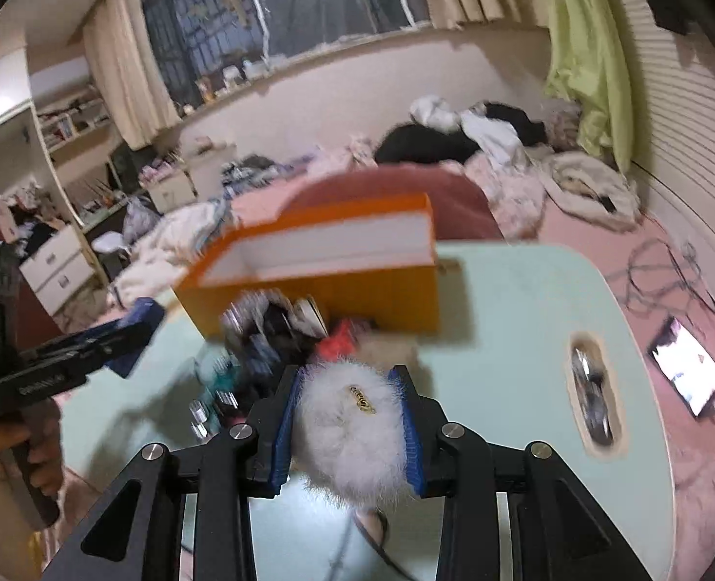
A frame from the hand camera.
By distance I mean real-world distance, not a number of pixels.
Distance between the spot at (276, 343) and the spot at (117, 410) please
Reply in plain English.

Straight-line distance, the spot at (276, 343) to the spot at (117, 410): 21 centimeters.

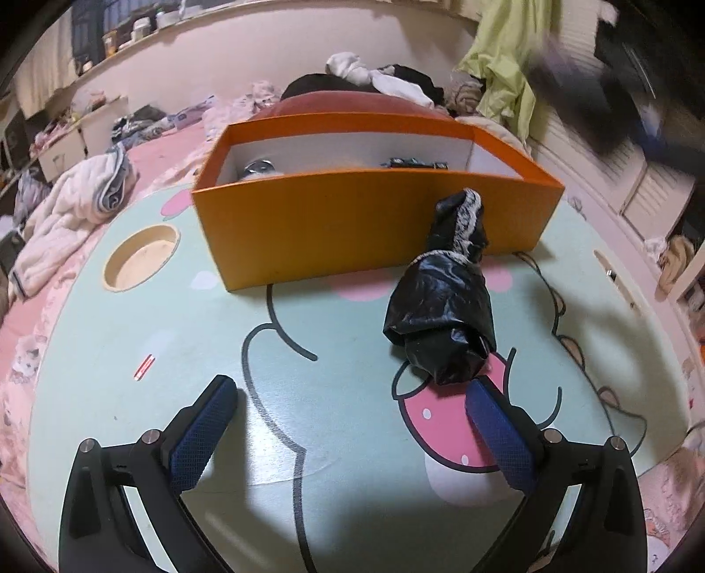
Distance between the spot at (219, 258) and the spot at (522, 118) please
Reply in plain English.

Straight-line distance, the spot at (219, 258) to the spot at (522, 118): 100 centimeters.

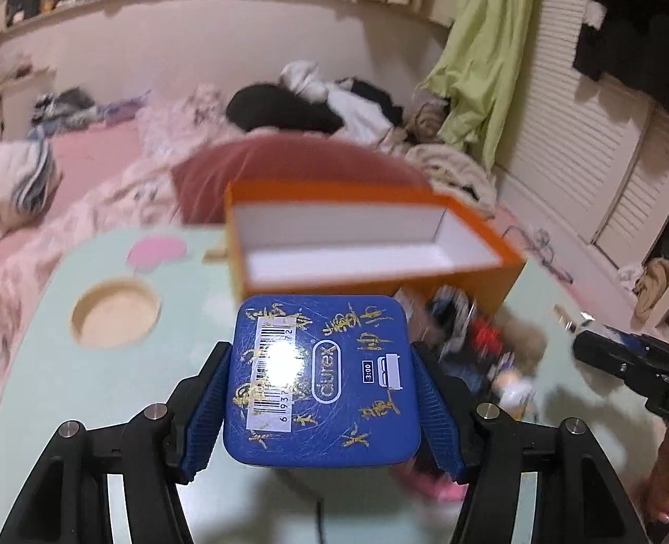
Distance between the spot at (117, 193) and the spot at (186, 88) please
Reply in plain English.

Straight-line distance, the spot at (117, 193) to the spot at (186, 88): 91 centimeters.

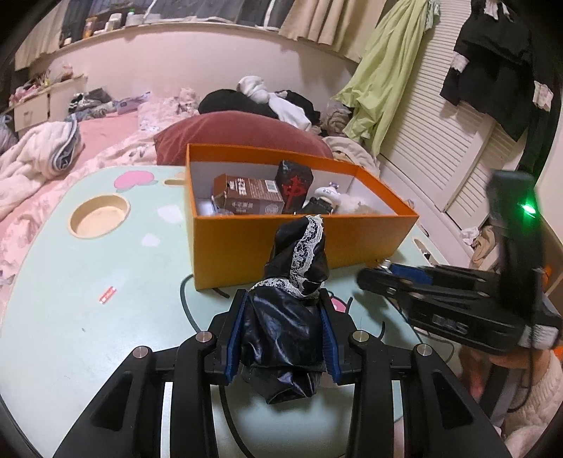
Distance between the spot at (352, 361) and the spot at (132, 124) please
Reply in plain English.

Straight-line distance, the spot at (352, 361) to the spot at (132, 124): 116 centimeters.

